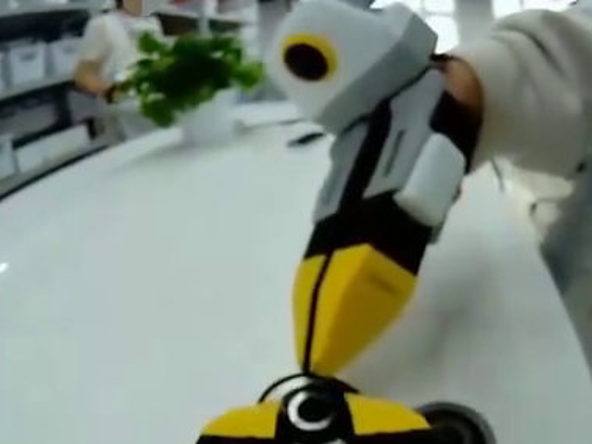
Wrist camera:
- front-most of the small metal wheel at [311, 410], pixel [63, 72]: The small metal wheel at [311, 410].
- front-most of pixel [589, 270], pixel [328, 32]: Pixel [328, 32].
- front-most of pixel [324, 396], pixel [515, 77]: Pixel [324, 396].
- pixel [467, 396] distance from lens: 13 cm.
